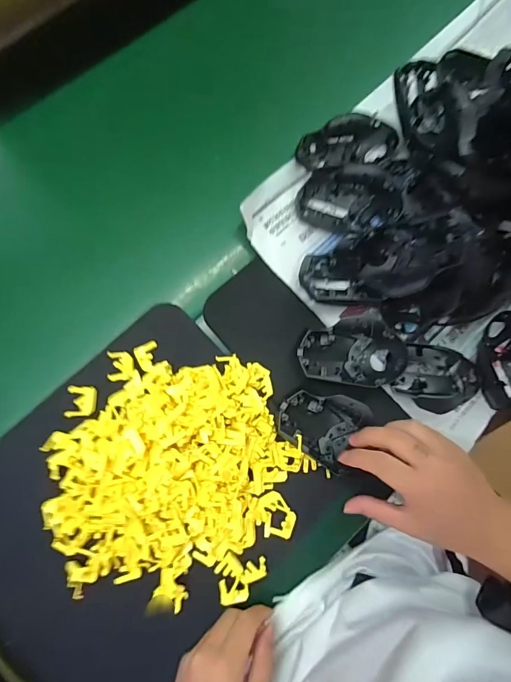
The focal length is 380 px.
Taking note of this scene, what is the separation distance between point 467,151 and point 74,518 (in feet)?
1.744

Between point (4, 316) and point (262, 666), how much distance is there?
852 millimetres

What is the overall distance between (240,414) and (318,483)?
127mm

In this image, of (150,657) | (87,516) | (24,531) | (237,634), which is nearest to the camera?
(237,634)

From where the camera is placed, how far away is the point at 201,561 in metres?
0.394

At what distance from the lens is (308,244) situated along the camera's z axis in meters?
0.451

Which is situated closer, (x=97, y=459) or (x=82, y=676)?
(x=97, y=459)

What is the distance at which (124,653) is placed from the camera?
0.471 m

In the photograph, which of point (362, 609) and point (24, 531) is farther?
point (24, 531)

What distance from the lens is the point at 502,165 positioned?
384mm

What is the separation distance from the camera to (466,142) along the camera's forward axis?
37.3 centimetres

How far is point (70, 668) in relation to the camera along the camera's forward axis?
437mm

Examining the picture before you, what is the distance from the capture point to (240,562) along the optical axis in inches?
15.64

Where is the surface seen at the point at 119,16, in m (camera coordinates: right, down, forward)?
(-0.199, -0.473, 0.559)

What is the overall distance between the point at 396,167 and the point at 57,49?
0.502m

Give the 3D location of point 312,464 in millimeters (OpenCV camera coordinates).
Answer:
(62, 136, 420)

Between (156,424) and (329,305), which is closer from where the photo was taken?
(156,424)

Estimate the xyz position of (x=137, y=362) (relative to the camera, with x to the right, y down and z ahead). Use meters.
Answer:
(-0.126, 0.023, 0.408)

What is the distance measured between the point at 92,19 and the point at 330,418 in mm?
641

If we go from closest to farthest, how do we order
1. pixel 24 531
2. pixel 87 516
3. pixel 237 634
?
pixel 237 634 < pixel 87 516 < pixel 24 531

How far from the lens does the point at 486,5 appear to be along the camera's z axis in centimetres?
50.7

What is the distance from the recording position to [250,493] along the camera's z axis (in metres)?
0.406

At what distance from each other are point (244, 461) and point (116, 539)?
0.151 m
